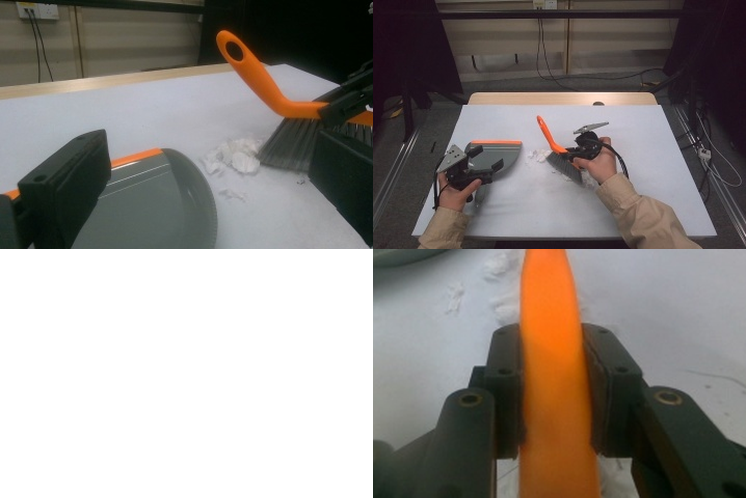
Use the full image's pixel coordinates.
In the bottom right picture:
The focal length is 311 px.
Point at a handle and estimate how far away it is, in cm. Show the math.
Position in the image: (551, 374)
Endpoints: (520, 331), (583, 331)
Span in the image = 583 − 520 = 63 px
Actual span ≈ 1.9 cm
Distance from the camera = focal length × actual span ÷ span in the image = 311 × 1.9 ÷ 63 = 9.4 cm
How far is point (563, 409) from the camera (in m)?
0.082
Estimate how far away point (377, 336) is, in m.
0.223
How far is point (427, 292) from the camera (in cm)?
23.2
